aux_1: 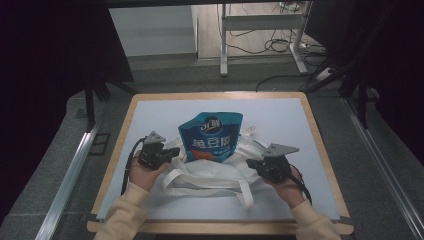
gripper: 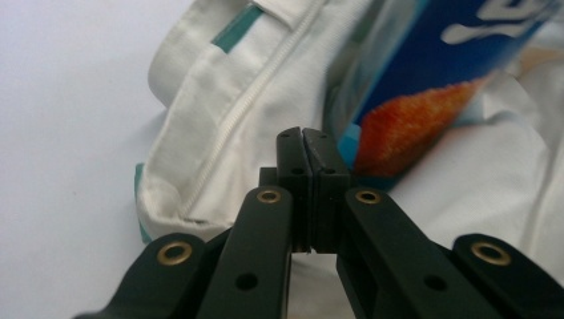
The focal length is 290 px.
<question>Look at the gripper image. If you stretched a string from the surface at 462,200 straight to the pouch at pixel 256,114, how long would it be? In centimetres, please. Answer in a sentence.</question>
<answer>The distance of the surface at 462,200 from the pouch at pixel 256,114 is about 11.1 cm.</answer>
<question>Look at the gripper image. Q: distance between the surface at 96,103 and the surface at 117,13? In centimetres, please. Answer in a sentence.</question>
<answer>The direct distance between the surface at 96,103 and the surface at 117,13 works out to 10.8 cm.</answer>
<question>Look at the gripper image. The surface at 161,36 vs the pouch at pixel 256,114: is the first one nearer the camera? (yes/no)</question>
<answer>No.</answer>
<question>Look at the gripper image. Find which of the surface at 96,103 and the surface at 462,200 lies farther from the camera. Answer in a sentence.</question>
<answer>Ranking the surface at 96,103 and the surface at 462,200 by depth, the farther comes out as the surface at 96,103.</answer>
